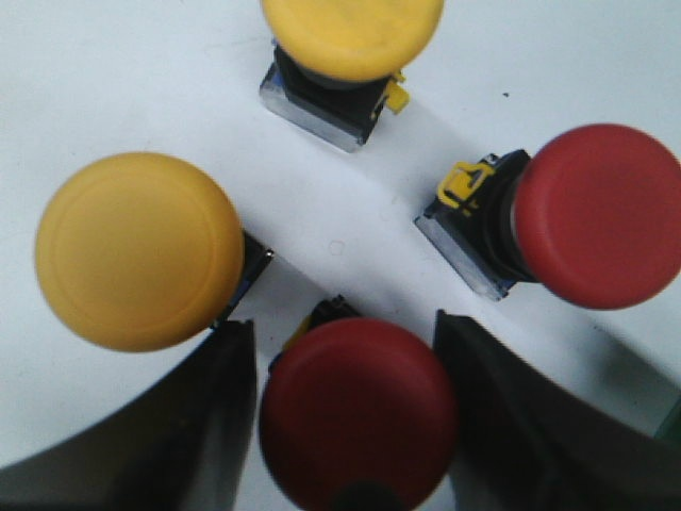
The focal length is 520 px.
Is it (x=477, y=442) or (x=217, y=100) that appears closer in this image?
(x=477, y=442)

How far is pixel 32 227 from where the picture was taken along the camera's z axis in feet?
0.560

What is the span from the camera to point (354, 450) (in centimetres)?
9.7

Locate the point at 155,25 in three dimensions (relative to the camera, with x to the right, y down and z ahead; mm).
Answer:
(-63, -70, 178)

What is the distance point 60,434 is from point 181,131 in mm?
105

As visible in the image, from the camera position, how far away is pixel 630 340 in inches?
7.27

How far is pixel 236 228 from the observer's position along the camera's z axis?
10.3cm

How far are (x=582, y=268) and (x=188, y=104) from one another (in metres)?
0.133

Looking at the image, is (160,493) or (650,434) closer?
(160,493)

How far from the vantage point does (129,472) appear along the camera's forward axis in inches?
2.45

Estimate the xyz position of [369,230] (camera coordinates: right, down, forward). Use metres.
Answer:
(0.010, 0.000, 0.180)

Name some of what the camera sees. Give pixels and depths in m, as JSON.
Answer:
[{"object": "yellow button", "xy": [137, 250], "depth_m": 0.099}, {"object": "white desk", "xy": [129, 85], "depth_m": 0.176}, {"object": "red button", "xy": [359, 410], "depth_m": 0.098}]

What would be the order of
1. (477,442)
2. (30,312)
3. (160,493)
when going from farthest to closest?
(30,312)
(477,442)
(160,493)

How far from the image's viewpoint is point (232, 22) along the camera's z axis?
18.0 centimetres

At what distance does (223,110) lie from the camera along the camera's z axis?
0.584ft

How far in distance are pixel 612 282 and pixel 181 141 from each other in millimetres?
135

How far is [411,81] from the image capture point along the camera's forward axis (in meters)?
0.184

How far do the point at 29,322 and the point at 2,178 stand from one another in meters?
0.047
